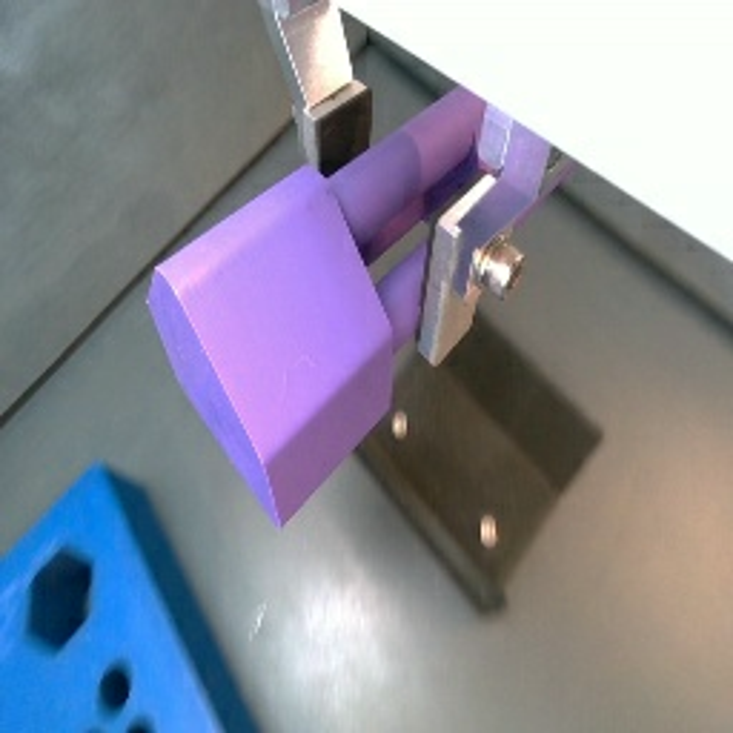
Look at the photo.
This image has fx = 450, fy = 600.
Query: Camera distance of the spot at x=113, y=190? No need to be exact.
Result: approximately 36 cm
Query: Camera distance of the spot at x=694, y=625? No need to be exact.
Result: approximately 26 cm
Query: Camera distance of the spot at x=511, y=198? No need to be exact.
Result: approximately 11 cm
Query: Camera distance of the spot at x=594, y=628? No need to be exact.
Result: approximately 26 cm
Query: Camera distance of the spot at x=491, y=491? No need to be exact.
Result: approximately 29 cm
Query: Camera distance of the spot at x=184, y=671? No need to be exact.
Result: approximately 24 cm
